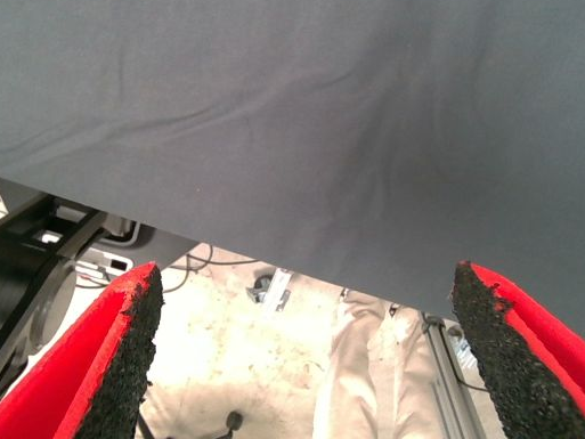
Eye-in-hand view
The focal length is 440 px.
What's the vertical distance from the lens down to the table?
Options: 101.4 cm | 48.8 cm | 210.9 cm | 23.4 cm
23.4 cm
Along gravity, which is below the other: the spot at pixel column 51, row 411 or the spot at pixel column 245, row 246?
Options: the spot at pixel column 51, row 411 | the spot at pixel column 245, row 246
the spot at pixel column 245, row 246
